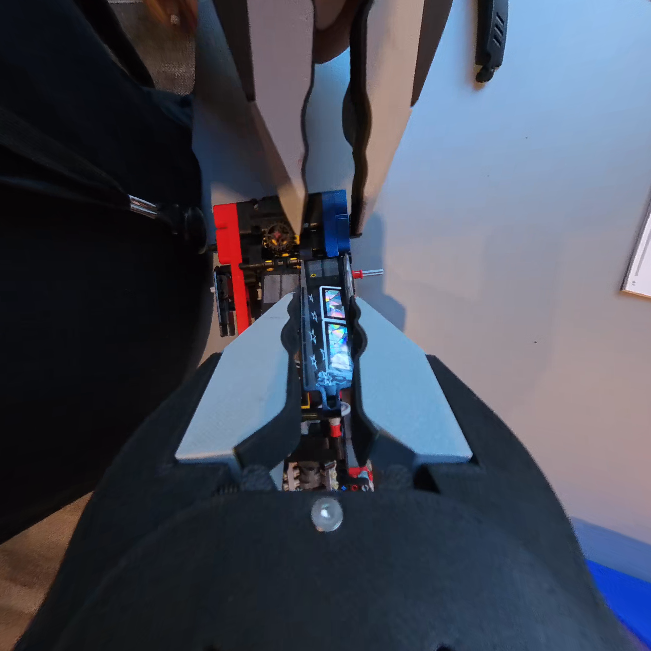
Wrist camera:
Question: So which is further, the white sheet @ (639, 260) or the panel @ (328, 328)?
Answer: the white sheet

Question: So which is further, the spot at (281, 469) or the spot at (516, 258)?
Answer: the spot at (516, 258)

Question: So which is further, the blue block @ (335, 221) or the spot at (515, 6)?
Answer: the spot at (515, 6)

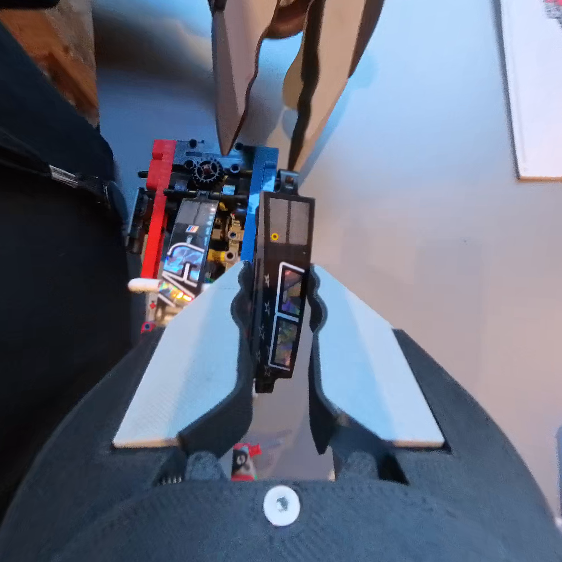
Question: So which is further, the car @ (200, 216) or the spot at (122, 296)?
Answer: the spot at (122, 296)

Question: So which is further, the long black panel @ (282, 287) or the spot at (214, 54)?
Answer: the spot at (214, 54)

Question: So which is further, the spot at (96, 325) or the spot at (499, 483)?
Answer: the spot at (96, 325)

